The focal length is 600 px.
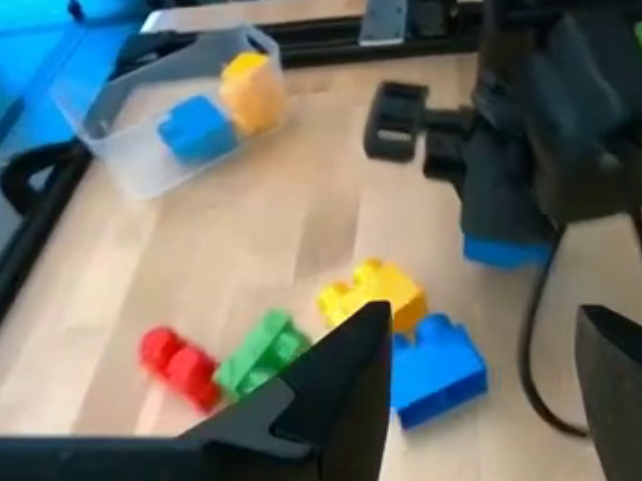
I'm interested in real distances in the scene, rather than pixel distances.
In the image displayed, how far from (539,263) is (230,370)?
0.24 m

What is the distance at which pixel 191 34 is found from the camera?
0.76 m

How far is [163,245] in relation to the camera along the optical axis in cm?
55.9

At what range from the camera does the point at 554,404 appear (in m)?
0.38

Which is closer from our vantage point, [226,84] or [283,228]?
[283,228]

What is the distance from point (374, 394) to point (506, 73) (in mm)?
235

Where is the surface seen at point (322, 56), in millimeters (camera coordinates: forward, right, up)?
(695, 4, 212)

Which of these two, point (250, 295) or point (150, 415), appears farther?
point (250, 295)

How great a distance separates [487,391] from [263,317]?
164 millimetres

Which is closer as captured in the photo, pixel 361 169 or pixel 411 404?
pixel 411 404

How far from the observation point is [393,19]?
0.69 meters

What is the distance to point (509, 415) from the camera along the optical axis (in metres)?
0.38

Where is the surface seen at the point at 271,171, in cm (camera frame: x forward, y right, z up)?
(59.3, -4.6, 6.7)

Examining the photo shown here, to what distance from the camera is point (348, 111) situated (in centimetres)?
63.1

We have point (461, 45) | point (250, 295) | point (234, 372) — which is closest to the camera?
point (234, 372)

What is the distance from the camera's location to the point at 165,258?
1.796 feet

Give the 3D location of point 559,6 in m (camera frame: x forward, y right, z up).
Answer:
(0.222, 0.094, 0.092)

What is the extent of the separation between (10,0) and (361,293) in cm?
337.2

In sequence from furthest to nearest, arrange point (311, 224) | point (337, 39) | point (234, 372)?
point (337, 39), point (311, 224), point (234, 372)

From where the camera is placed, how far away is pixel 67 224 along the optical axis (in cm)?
60.4

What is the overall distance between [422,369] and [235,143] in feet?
1.10

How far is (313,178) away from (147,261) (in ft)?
0.54

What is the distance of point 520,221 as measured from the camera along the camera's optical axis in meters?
0.30
